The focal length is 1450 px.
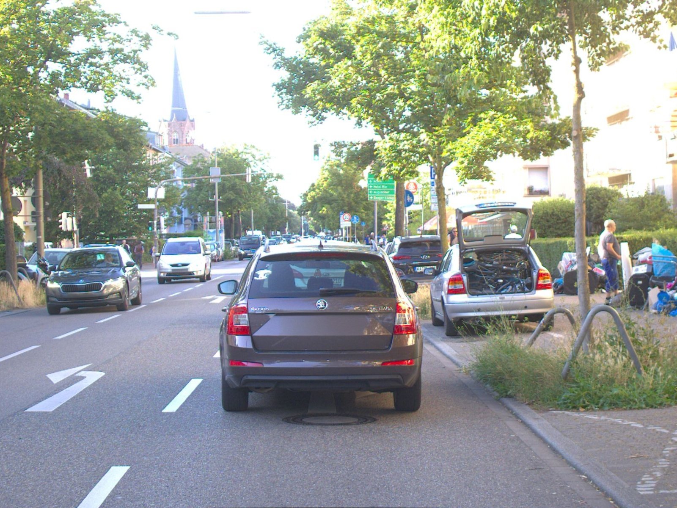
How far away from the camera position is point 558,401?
12796 millimetres

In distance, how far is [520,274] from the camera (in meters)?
22.6

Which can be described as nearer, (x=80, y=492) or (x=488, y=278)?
(x=80, y=492)

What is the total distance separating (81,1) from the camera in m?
35.0

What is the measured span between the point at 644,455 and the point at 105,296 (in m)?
23.2

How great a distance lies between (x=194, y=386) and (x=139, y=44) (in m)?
21.5

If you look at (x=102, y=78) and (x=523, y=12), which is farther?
(x=102, y=78)

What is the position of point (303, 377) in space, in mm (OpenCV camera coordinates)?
(-274, 964, 11431)

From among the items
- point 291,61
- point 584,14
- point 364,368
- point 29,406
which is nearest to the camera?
point 364,368

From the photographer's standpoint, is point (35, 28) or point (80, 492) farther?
point (35, 28)

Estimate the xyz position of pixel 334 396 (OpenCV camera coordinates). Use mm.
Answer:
(-35, 1130, 11546)

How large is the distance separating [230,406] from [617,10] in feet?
21.7

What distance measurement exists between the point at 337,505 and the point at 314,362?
303 cm

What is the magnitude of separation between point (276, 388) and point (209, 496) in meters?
2.94

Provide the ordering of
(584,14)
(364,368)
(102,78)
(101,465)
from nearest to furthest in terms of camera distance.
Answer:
(101,465), (364,368), (584,14), (102,78)

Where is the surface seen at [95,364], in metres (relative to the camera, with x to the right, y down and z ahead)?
(-2.98, 1.34, 17.76)

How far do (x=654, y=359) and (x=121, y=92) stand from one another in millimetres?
26535

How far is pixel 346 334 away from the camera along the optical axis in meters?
11.5

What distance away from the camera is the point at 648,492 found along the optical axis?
8725 mm

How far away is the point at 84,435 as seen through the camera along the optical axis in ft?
37.3

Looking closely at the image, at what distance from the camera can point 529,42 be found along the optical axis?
1597cm

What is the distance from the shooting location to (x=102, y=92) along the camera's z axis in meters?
39.2

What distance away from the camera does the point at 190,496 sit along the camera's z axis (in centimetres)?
867
